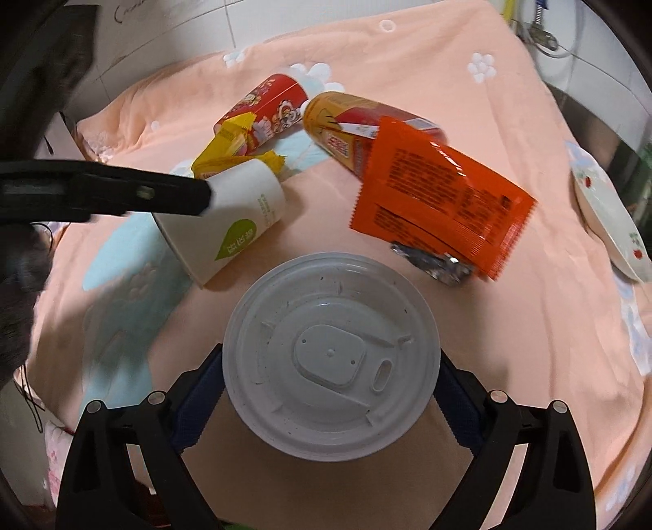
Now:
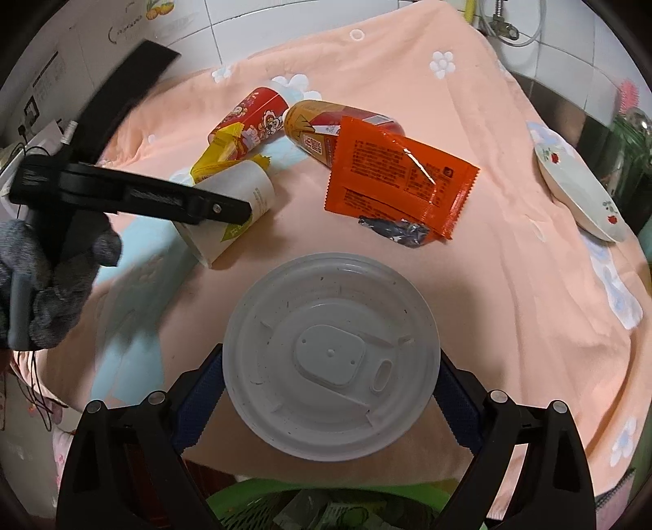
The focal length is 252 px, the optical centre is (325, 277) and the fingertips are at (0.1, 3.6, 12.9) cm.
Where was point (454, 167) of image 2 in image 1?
[512, 197]
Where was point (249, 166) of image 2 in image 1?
[255, 166]
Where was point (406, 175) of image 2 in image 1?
[456, 200]
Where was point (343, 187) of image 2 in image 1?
[375, 204]
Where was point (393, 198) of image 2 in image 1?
[438, 226]
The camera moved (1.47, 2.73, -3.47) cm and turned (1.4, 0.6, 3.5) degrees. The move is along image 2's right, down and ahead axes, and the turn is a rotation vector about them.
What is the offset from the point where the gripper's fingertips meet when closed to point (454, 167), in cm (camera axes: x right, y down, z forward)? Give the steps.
Match in image 1: (512, 197)
Lens distortion: too large to triangulate
Depth by eye ≈ 15.1 cm
Right of the camera ≈ 9.3 cm
Down from the camera ≈ -7.9 cm
Offset = (right, down, depth) - fingertips = (9.3, -7.9, 15.1) - (0.1, 3.6, 12.9) = (9.2, -11.5, 2.2) cm
Between the fingers? no
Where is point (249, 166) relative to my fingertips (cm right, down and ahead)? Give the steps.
Match in image 1: (255, 166)
Lens distortion: too large to triangulate
Depth by eye ≈ 19.5 cm
Right of the camera ≈ -6.5 cm
Down from the camera ≈ -9.5 cm
Offset = (right, down, depth) - fingertips = (-6.5, -9.5, 19.5) - (0.1, 3.6, 12.9) = (-6.6, -13.1, 6.6) cm
Between the fingers? no
